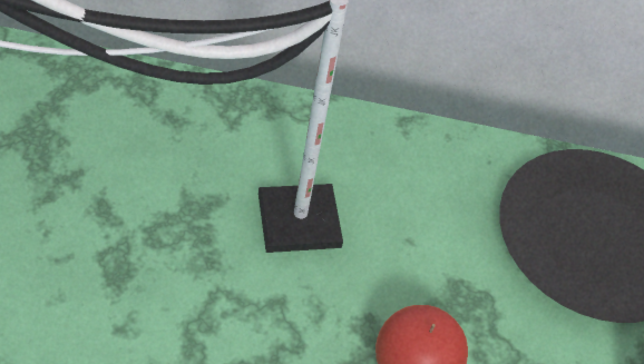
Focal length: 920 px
Prompt: Give me the range from the camera to the plate at (599, 236).
Response: 871 mm

Prompt: Find the depth of the spot at (390, 324).
Response: 730 mm

Prompt: dist the spot at (173, 31) to the plate at (599, 236)?
Response: 469 mm

Prompt: For this photo, is the spot at (130, 249) or the spot at (175, 11) closer to the camera?
Response: The spot at (130, 249)

Prompt: Out of the spot at (536, 131) and the spot at (1, 315), which is closer in?
Response: The spot at (1, 315)

